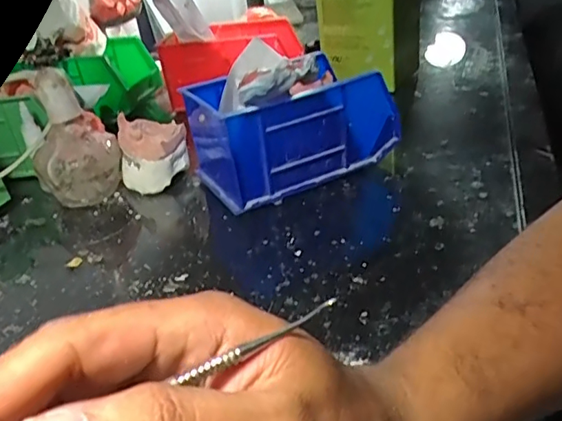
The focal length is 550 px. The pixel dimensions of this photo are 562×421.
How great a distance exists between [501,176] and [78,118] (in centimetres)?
37.2

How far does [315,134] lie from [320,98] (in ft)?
0.098

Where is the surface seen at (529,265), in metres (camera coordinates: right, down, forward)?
(0.113, 0.025, 0.248)

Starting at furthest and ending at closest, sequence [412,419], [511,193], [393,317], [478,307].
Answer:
1. [511,193]
2. [393,317]
3. [478,307]
4. [412,419]

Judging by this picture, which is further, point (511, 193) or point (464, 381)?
point (511, 193)

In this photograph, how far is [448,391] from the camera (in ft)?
0.638

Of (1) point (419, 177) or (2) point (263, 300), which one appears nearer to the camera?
(2) point (263, 300)

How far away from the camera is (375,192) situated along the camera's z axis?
0.473 meters

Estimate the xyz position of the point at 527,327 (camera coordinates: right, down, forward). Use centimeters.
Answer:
(9.9, 4.7, 21.9)

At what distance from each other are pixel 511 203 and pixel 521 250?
171 mm

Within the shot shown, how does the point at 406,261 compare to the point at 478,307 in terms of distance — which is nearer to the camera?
the point at 478,307

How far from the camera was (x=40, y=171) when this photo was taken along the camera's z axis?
1.623ft

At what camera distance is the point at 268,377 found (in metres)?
0.157

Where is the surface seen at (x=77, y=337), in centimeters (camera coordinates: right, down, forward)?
(-5.3, 3.3, 14.3)

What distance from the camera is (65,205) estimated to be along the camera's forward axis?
510 mm

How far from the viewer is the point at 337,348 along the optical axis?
31.2 centimetres

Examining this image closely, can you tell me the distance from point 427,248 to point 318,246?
0.078 meters

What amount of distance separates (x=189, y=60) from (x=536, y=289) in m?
0.533

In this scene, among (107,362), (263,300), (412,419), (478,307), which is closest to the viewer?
(107,362)

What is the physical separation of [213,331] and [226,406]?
28 mm

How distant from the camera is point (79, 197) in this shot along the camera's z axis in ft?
1.638

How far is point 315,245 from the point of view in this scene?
0.407m

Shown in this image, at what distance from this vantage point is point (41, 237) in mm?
467
